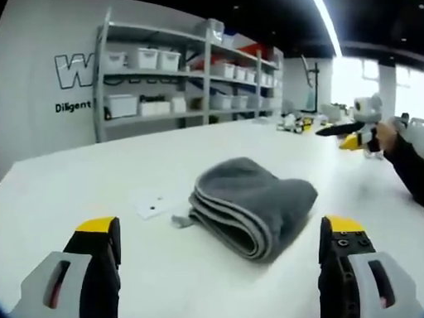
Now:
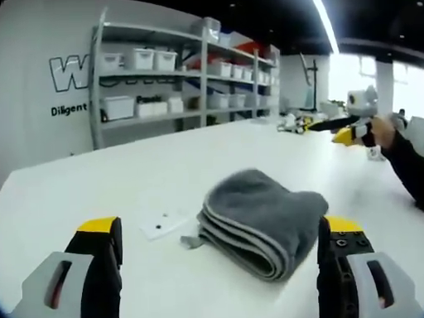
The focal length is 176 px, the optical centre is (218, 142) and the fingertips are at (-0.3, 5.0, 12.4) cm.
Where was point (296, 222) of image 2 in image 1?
[281, 203]
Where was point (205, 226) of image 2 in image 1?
[196, 207]
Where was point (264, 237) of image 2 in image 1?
[248, 213]
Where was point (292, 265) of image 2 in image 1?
[276, 244]
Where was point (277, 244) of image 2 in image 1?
[260, 221]
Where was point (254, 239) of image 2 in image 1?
[239, 216]
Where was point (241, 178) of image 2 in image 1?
[232, 164]
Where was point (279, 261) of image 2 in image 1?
[261, 238]
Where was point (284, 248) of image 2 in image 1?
[266, 225]
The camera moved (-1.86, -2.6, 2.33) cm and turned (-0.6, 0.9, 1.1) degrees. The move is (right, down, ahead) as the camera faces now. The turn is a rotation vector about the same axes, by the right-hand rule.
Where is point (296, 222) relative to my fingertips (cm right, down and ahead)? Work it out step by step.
In image 1: (281, 203)
Lens distortion: too large to triangulate
Depth by eye ≈ 19.3 cm
Right of the camera ≈ 10.0 cm
Down from the camera ≈ 10.2 cm
From the fingertips = (right, down, depth) - fingertips = (10.0, 10.2, 19.3) - (-0.3, 5.0, 12.4) = (10.3, 5.2, 6.9) cm
Between the fingers? no
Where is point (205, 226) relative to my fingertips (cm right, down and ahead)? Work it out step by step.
In image 1: (196, 207)
Lens distortion: too large to triangulate
Depth by eye ≈ 24.3 cm
Right of the camera ≈ -1.8 cm
Down from the camera ≈ 12.5 cm
From the fingertips = (right, down, depth) - fingertips = (-1.8, 12.5, 24.3) - (-0.3, 5.0, 12.4) = (-1.5, 7.5, 11.9) cm
Between the fingers? no
